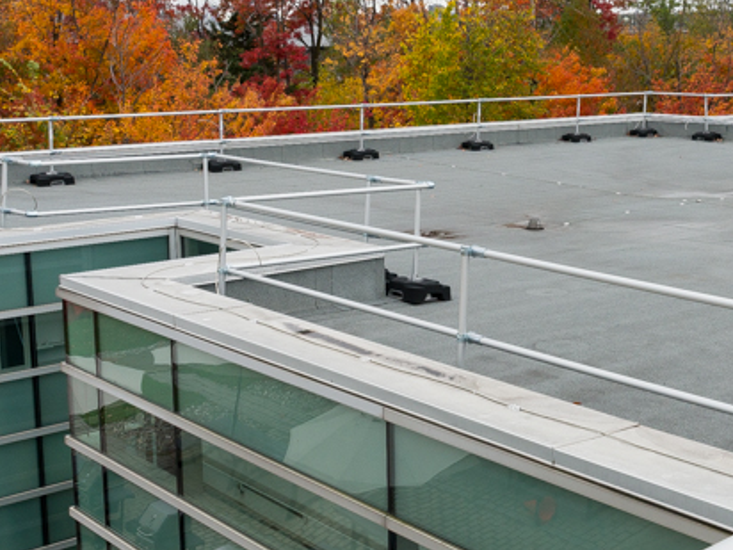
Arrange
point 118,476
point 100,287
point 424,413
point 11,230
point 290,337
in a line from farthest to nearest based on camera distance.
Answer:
point 11,230, point 118,476, point 100,287, point 290,337, point 424,413

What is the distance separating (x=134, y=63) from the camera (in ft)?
113

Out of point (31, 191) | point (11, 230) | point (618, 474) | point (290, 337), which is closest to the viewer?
point (618, 474)

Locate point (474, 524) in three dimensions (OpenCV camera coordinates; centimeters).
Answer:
(61, 139, 641)

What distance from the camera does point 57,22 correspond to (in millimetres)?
34659

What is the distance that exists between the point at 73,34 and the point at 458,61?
11309 millimetres

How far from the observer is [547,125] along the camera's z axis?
22737 millimetres

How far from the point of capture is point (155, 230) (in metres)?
12.7

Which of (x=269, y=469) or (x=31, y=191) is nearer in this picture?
(x=269, y=469)

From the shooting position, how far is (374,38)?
38800 mm

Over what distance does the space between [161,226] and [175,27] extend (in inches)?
1301

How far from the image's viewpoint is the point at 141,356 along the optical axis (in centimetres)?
965

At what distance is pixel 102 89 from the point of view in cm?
3505

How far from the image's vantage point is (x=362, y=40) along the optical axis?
3946 cm

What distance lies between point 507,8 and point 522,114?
592 cm

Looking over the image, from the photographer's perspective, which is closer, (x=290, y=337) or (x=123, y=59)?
(x=290, y=337)

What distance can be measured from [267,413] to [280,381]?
2.13ft

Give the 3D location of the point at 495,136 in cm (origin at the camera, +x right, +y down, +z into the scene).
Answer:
(253, -272, 2210)

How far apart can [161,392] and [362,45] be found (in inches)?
1212

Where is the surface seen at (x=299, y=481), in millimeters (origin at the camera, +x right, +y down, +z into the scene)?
(-441, 1425, 8136)

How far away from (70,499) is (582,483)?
37.4 feet

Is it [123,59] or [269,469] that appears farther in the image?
[123,59]

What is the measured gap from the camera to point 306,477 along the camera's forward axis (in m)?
8.04
